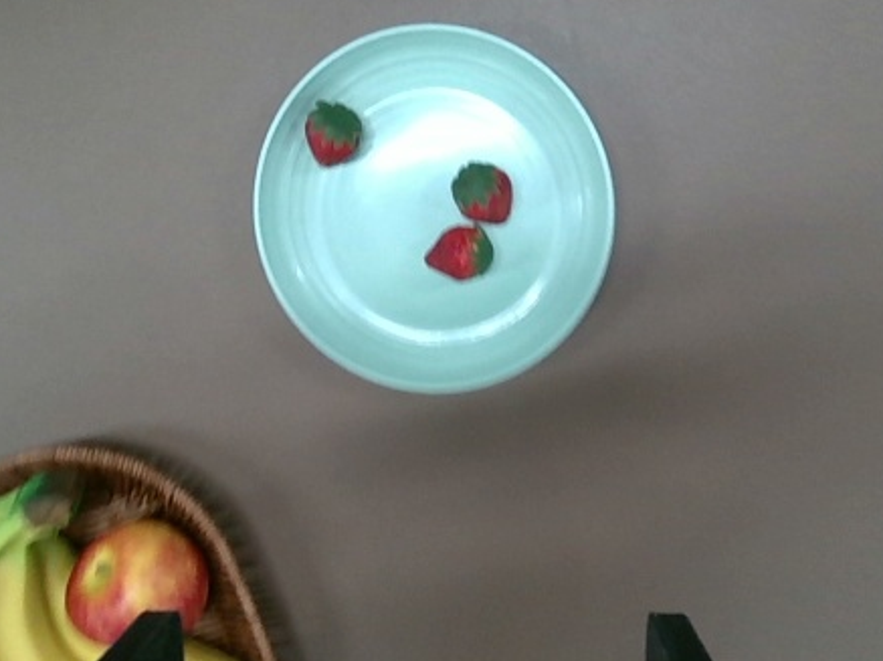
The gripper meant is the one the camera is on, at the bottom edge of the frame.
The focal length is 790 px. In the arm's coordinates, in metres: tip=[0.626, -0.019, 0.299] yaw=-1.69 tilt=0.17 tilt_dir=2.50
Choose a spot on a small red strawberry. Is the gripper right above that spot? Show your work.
Small red strawberry: at (332, 128)
Spot straight below the gripper: (493, 321)
Gap right in the picture ≈ -0.083 m
Gap up in the picture ≈ 0.110 m
Picture right, in the arm's axes = (cos(yaw), sin(yaw)) = (cos(-1.69), sin(-1.69)) = (-0.119, -0.993)
Picture up, in the arm's axes = (-sin(yaw), cos(yaw)) = (0.993, -0.119)
Move = gap right × picture right + gap up × picture up = -0.083 × (-0.119, -0.993) + 0.110 × (0.993, -0.119) = (0.119, 0.069) m
Goal = tip + move = (0.626, -0.019) + (0.119, 0.069) = (0.745, 0.050) m
Length of the move = √(0.119² + 0.069²) = 0.138 m
Lined up (within 0.02 m)? 0.138 ≥ 0.02, so no
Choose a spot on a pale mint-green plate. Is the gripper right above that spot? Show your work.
Pale mint-green plate: at (445, 98)
Spot straight below the gripper: (493, 321)
Gap right in the picture ≈ -0.025 m
Gap up in the picture ≈ 0.125 m
Picture right, in the arm's axes = (cos(yaw), sin(yaw)) = (cos(-1.69), sin(-1.69)) = (-0.119, -0.993)
Picture up, in the arm's axes = (-sin(yaw), cos(yaw)) = (0.993, -0.119)
Move = gap right × picture right + gap up × picture up = -0.025 × (-0.119, -0.993) + 0.125 × (0.993, -0.119) = (0.127, 0.010) m
Goal = tip + move = (0.626, -0.019) + (0.127, 0.010) = (0.753, -0.009) m
Length of the move = √(0.127² + 0.010²) = 0.127 m
Lined up (within 0.02 m)? 0.127 ≥ 0.02, so no
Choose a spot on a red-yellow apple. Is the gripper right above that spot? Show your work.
Red-yellow apple: at (144, 567)
Spot straight below the gripper: (493, 321)
Gap right in the picture ≈ -0.198 m
Gap up in the picture ≈ -0.129 m
Picture right, in the arm's axes = (cos(yaw), sin(yaw)) = (cos(-1.69), sin(-1.69)) = (-0.119, -0.993)
Picture up, in the arm's axes = (-sin(yaw), cos(yaw)) = (0.993, -0.119)
Move = gap right × picture right + gap up × picture up = -0.198 × (-0.119, -0.993) + (-0.129) × (0.993, -0.119) = (-0.105, 0.212) m
Goal = tip + move = (0.626, -0.019) + (-0.105, 0.212) = (0.521, 0.193) m
Length of the move = √((-0.105)² + 0.212²) = 0.237 m
Lined up (within 0.02 m)? 0.237 ≥ 0.02, so no
